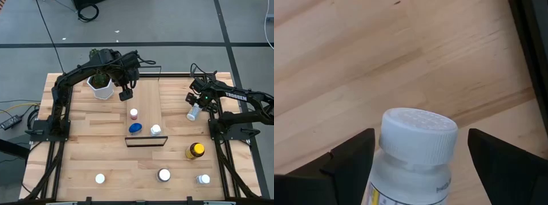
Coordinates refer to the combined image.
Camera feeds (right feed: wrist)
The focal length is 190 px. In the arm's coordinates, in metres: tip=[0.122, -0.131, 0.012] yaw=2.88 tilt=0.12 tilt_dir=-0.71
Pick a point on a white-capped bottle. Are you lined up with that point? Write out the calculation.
White-capped bottle: pixel (416, 145)
Where the gripper would land: (424, 135)
Offset right in the picture: about -0.003 m
Offset up in the picture: about 0.003 m
Picture right, in the arm's axes = (cos(yaw), sin(yaw)) = (cos(2.88), sin(2.88)) = (-0.966, 0.259)
Picture up, in the arm's axes = (-sin(yaw), cos(yaw)) = (-0.259, -0.966)
Move = offset right * picture right + offset up * picture up = -0.003 * (-0.966, 0.259) + 0.003 * (-0.259, -0.966) = (0.002, -0.004) m
Target = tip + move = (0.122, -0.131) + (0.002, -0.004) = (0.124, -0.135) m
Distance to move = sqrt(0.002^2 + (-0.004)^2) = 0.004 m
Lined up (within 0.02 m)? 0.004 < 0.02, so yes
